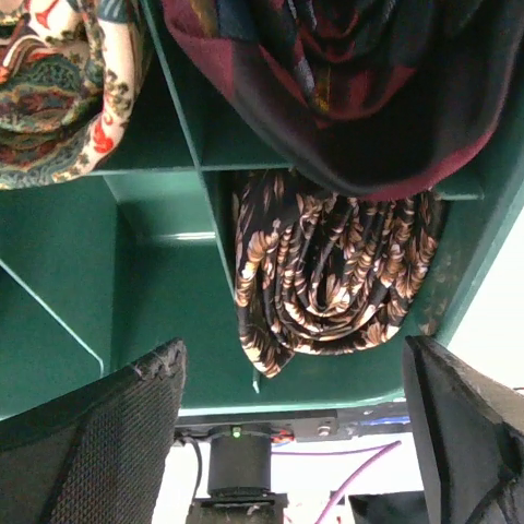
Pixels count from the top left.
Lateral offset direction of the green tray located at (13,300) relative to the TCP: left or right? left
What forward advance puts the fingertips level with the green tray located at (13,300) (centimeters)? 3.9
